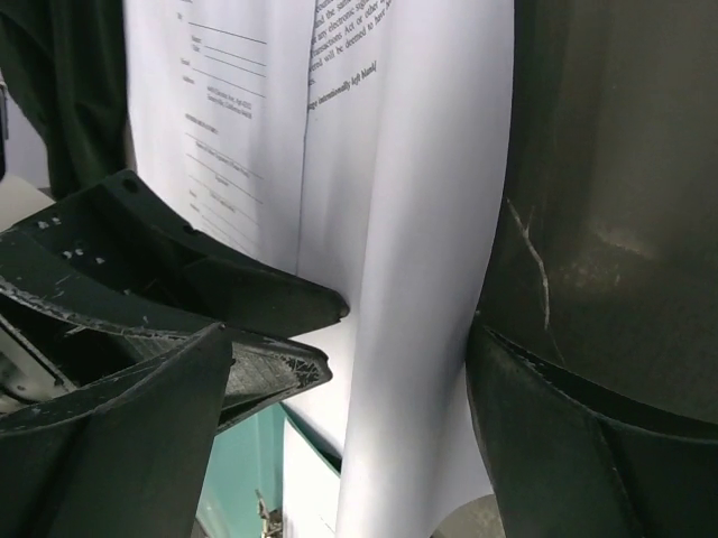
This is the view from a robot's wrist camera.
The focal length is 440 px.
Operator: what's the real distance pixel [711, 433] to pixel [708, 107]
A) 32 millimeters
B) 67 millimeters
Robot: B
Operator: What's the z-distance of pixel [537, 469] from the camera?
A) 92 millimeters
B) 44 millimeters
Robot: A
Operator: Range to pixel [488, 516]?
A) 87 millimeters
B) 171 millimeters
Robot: B
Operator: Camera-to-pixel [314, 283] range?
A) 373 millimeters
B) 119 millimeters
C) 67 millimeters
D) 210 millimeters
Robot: D
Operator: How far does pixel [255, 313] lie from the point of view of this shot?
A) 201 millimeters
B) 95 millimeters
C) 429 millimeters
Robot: A
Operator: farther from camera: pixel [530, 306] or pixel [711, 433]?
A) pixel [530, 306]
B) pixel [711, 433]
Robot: A
